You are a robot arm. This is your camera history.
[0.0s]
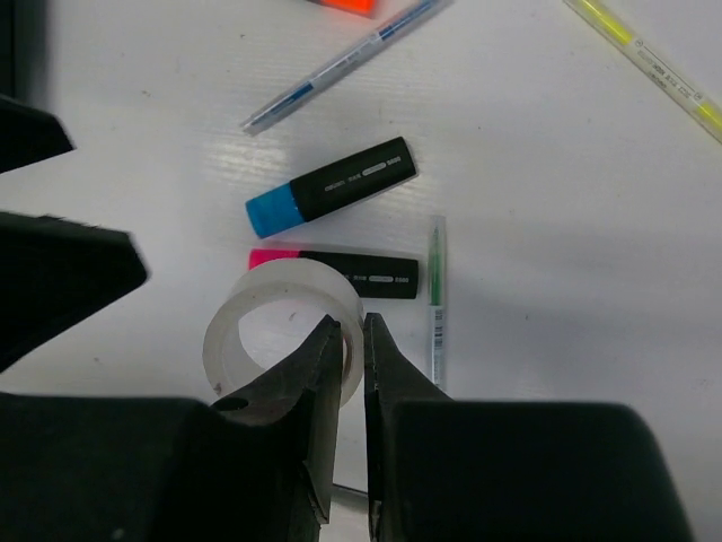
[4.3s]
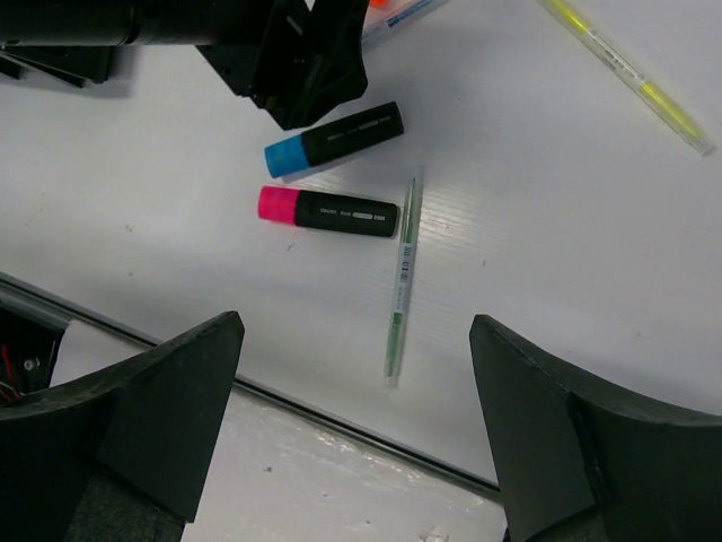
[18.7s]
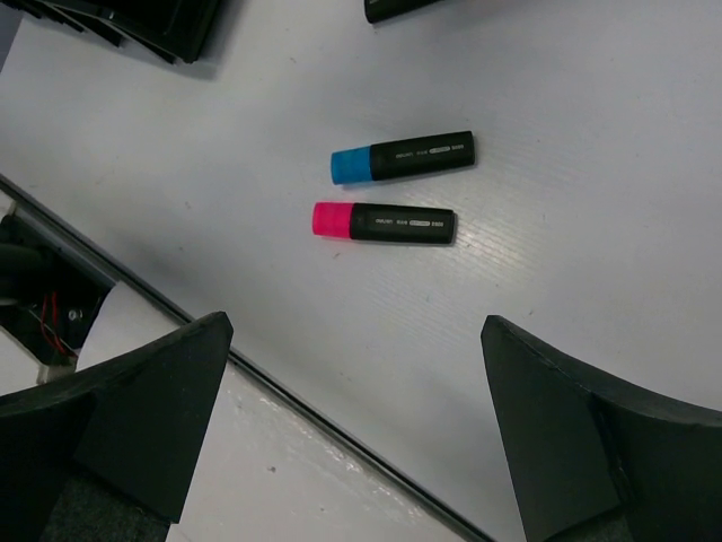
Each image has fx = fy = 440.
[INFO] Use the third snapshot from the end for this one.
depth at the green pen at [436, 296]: 26.5 cm
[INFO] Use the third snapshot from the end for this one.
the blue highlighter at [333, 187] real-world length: 10.4 cm
